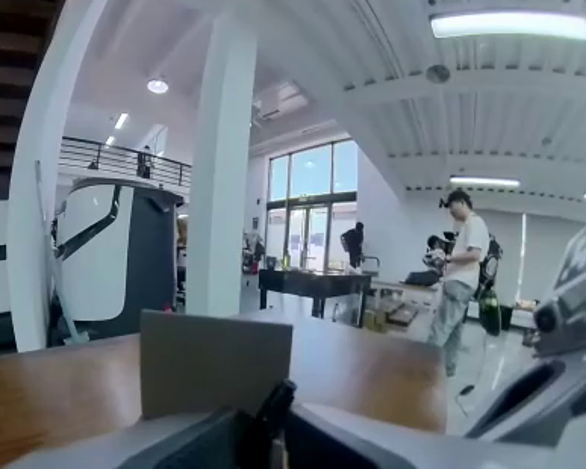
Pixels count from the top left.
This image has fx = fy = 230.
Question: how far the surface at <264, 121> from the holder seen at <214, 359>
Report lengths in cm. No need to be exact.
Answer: My estimate is 794 cm.

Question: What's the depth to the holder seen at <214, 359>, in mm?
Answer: Looks like 98 mm.

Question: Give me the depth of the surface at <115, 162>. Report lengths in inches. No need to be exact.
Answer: It's about 207 in away.

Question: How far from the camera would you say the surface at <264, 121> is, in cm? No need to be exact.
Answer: Roughly 712 cm from the viewpoint.

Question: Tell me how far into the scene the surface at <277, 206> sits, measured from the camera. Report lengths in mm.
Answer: Maybe 7428 mm.

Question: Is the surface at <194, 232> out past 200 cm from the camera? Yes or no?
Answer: no

